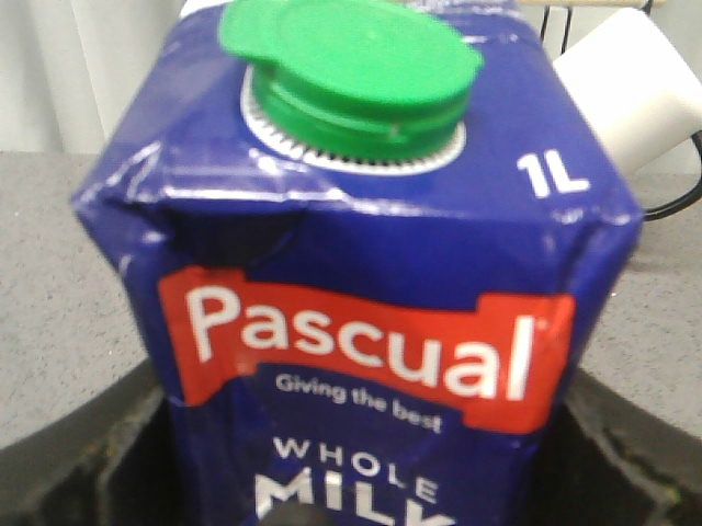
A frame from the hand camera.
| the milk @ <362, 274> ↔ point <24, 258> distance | 0.414 m |
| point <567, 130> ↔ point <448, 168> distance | 0.017 m |
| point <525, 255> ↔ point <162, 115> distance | 0.046 m |
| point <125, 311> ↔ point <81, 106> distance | 0.280 m |
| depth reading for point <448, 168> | 0.061 m |
